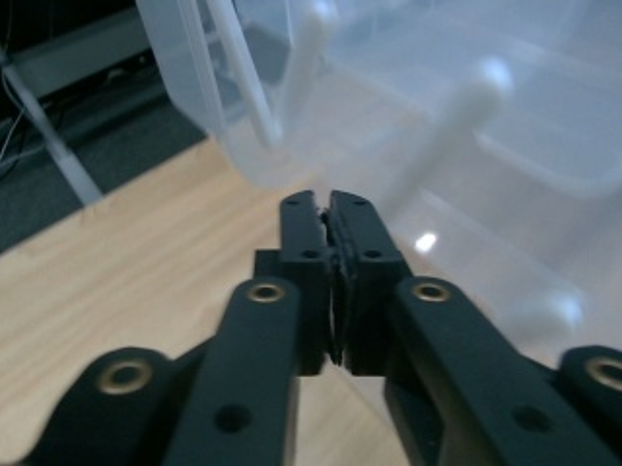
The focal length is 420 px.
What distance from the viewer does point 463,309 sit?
0.237ft

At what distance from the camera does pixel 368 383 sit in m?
0.248

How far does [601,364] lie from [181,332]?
255 mm

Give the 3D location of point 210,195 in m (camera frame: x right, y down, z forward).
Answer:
(-0.088, -0.033, 0.366)

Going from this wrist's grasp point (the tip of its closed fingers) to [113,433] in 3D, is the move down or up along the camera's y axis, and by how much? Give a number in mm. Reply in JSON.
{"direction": "down", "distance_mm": 18}

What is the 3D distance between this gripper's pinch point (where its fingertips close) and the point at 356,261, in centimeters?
2.8

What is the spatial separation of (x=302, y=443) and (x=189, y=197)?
0.226 m

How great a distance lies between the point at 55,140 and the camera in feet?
4.616

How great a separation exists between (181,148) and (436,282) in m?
1.546

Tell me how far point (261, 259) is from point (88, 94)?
2060mm

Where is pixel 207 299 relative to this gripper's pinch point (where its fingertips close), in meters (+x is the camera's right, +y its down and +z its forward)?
(-0.078, 0.041, 0.181)

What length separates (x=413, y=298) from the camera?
75mm

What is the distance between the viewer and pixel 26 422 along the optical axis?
243 mm

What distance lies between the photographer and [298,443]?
22.7 centimetres

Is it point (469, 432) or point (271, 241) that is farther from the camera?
point (271, 241)

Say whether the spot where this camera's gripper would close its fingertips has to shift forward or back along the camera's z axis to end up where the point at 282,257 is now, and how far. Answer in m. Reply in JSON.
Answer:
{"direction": "back", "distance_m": 0.026}

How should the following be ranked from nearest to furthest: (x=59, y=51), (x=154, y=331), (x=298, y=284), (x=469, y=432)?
(x=469, y=432) → (x=298, y=284) → (x=154, y=331) → (x=59, y=51)

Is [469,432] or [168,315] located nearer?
[469,432]

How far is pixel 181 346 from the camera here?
0.887ft

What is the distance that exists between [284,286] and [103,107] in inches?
76.58

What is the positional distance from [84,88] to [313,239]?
2.050m

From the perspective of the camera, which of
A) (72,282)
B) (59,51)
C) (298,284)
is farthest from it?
(59,51)

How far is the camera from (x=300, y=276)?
0.086 meters

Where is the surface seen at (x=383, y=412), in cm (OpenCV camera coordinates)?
(4.0, 10.0, 23.6)

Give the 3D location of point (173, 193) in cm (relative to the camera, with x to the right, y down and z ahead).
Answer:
(-12.3, -3.6, 37.2)

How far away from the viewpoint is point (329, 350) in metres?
0.092

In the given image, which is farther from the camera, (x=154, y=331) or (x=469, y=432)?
(x=154, y=331)
